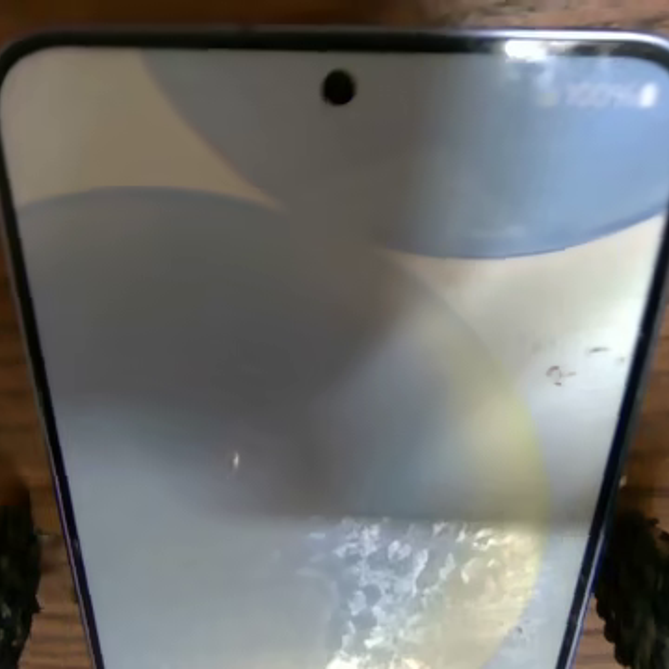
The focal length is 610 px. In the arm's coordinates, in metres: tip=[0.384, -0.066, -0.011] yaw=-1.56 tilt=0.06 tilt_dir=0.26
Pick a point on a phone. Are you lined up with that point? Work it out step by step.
Phone: at (341, 223)
Going straight down, the gripper lands at: (322, 549)
Offset right in the picture ≈ 0.003 m
Offset up in the picture ≈ 0.053 m
Picture right, in the arm's axes = (cos(yaw), sin(yaw)) = (cos(-1.56), sin(-1.56)) = (0.011, -1.000)
Picture up, in the arm's axes = (-sin(yaw), cos(yaw)) = (1.000, 0.011)
Move = offset right × picture right + offset up × picture up = 0.003 × (0.011, -1.000) + 0.053 × (1.000, 0.011) = (0.053, -0.002) m
Goal = tip + move = (0.384, -0.066) + (0.053, -0.002) = (0.437, -0.068) m
Length of the move = √(0.053² + (-0.002)²) = 0.053 m
Lined up (within 0.02 m)? 0.053 ≥ 0.02, so no
